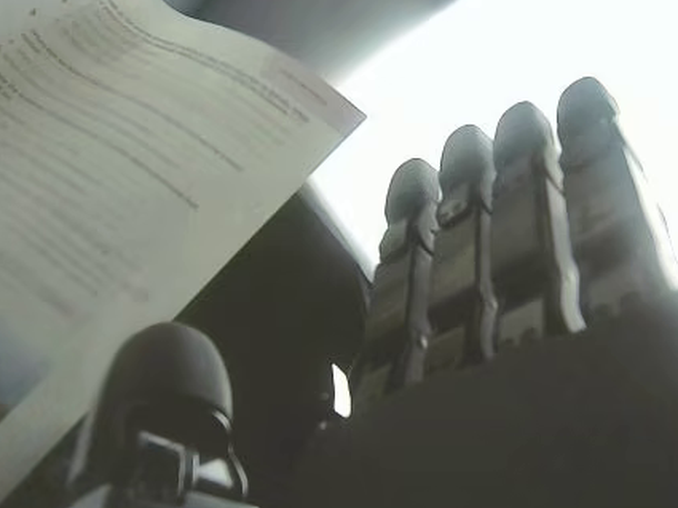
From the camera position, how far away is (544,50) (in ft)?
1.396

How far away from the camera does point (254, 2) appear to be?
566mm

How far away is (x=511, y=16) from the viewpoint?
0.428m

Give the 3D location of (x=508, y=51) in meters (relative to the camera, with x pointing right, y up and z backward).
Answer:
(0.143, 0.172, -0.444)

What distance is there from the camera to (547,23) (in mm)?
413

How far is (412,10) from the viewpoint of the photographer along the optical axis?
475mm

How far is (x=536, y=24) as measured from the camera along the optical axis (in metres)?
0.419

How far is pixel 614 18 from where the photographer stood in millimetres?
382

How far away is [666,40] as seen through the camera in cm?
36.8

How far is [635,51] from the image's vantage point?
0.384 meters
